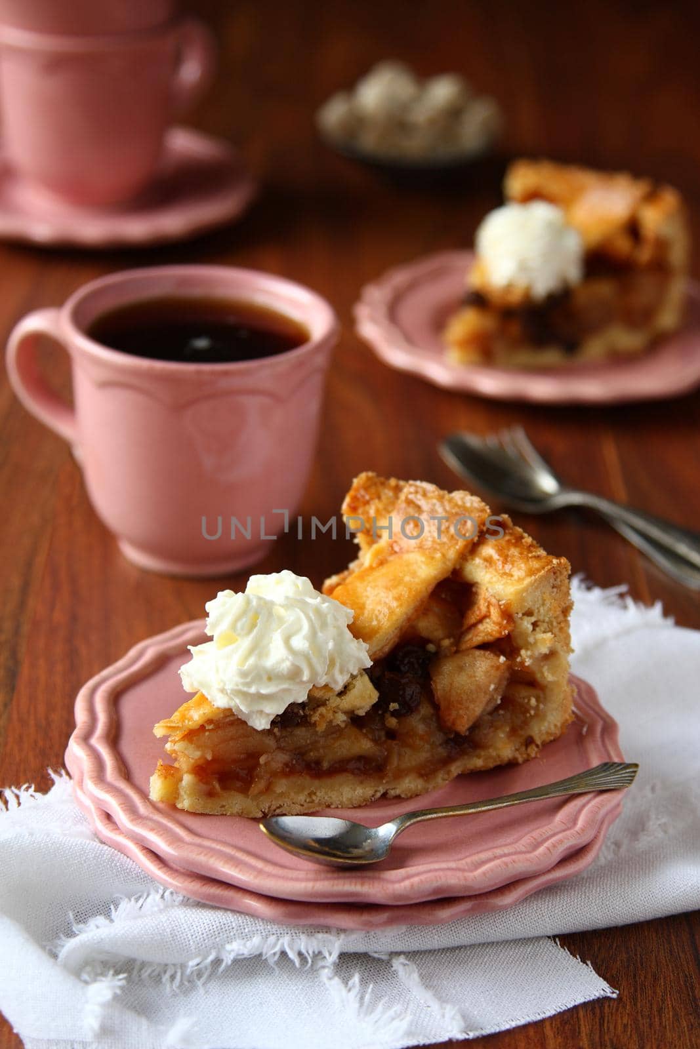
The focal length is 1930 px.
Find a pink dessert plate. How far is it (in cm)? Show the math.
Location: (276, 873)
Endpoints: (66, 760), (591, 839)
Size in the image = √((591 - 66)² + (839 - 760)²) = 531 px
Real size ≈ 14.3 cm
Distance from the camera = focal length × real size / size in the image = 1930 × 14.3 / 531 = 52.0 cm
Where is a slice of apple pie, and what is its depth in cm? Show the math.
Location: (390, 669)
Endpoints: (151, 779), (567, 568)
Size in the image = √((567 - 151)² + (779 - 568)²) = 466 px
Real size ≈ 13.3 cm
Distance from the camera = focal length × real size / size in the image = 1930 × 13.3 / 466 = 55.1 cm
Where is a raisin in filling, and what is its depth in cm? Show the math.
Location: (401, 680)
Endpoints: (388, 712), (416, 645)
Size in the image = √((416 - 388)² + (712 - 645)²) = 73 px
Real size ≈ 2.1 cm
Distance from the camera = focal length × real size / size in the image = 1930 × 2.1 / 73 = 55.5 cm
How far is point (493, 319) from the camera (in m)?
0.825
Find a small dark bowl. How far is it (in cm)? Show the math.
Location: (416, 166)
Endpoints: (322, 141), (493, 162)
Size in the image = √((493 - 322)² + (162 - 141)²) = 172 px
Real size ≈ 8.8 cm
Distance from the camera = focal length × real size / size in the image = 1930 × 8.8 / 172 = 98.7 cm
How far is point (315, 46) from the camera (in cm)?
126.7
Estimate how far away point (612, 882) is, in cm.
53.1
